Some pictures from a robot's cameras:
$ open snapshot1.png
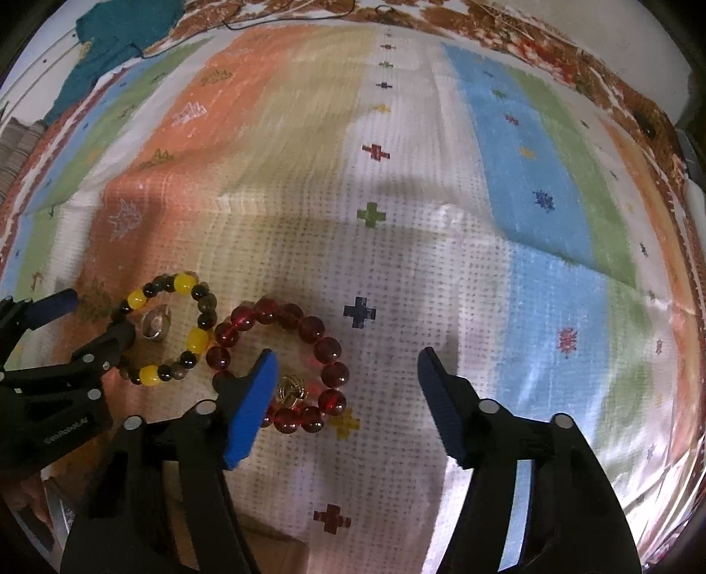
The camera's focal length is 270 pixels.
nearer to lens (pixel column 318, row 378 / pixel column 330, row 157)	Pixel column 318, row 378
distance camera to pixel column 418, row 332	134 millimetres
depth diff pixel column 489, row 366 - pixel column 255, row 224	-22 millimetres
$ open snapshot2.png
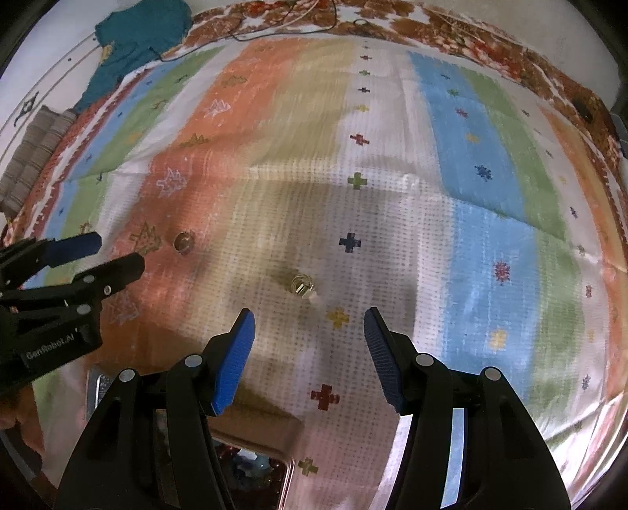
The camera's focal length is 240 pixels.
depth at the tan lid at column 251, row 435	97 millimetres
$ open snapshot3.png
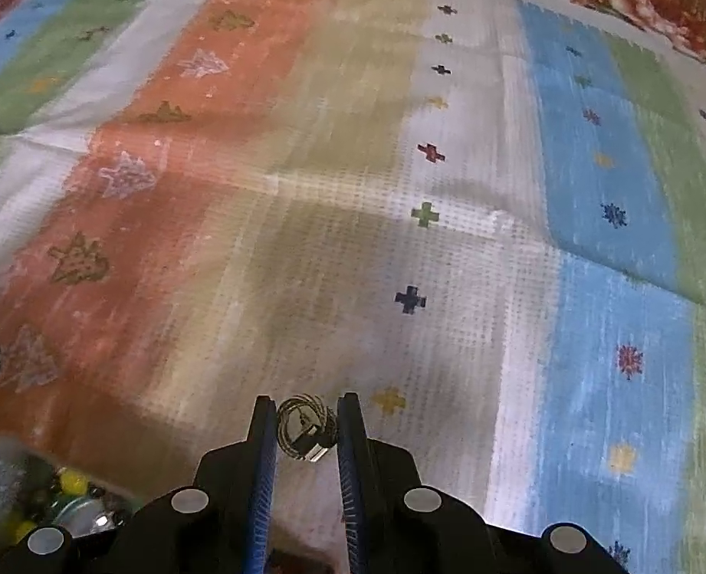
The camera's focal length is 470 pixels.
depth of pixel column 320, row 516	196 millimetres
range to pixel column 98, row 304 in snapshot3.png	231 millimetres
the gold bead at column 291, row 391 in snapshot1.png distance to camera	124 millimetres
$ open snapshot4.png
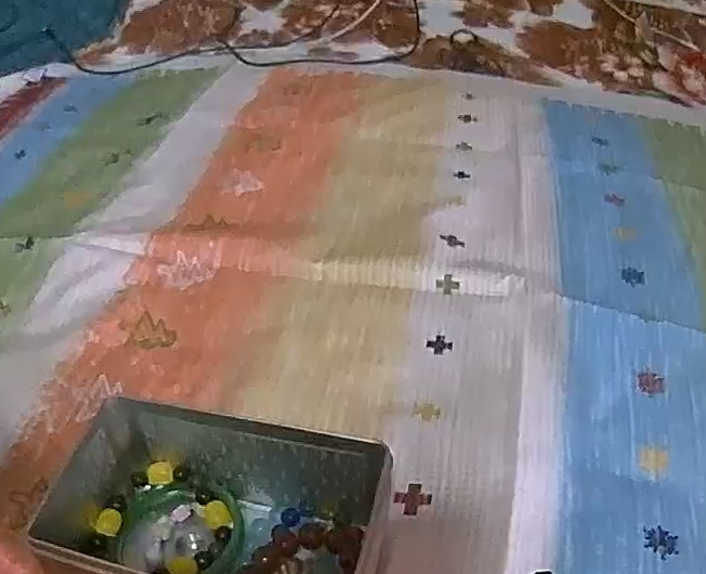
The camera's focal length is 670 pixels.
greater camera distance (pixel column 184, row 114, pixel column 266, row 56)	Pixel column 266, row 56
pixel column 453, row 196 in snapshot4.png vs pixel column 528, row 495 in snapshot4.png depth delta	231 millimetres
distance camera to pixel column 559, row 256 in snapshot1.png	154 millimetres
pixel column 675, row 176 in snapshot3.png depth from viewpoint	341 millimetres
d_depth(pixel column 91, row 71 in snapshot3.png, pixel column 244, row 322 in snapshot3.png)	92 millimetres
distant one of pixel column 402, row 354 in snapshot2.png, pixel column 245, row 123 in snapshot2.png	Pixel column 245, row 123 in snapshot2.png
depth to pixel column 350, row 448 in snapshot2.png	125 millimetres
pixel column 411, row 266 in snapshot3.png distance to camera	261 millimetres
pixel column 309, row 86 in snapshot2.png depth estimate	262 millimetres
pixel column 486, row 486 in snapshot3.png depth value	203 millimetres
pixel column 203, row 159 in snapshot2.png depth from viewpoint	215 millimetres
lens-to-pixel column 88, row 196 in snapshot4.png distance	576 millimetres
